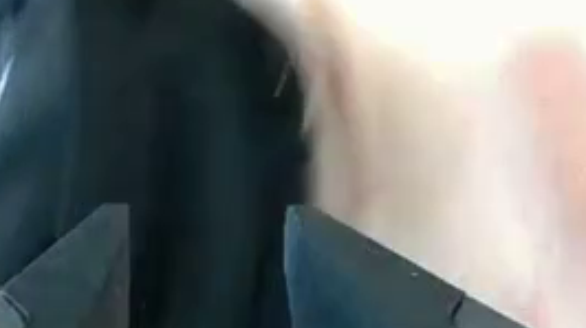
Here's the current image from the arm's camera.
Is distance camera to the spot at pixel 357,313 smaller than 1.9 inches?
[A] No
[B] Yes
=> [A] No
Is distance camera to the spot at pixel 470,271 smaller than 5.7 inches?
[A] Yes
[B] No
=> [B] No
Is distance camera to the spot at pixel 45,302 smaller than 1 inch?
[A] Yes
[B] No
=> [B] No
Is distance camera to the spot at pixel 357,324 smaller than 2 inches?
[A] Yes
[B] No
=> [B] No
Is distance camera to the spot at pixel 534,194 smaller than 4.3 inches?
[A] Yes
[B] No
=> [B] No
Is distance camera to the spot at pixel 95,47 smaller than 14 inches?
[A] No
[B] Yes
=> [B] Yes
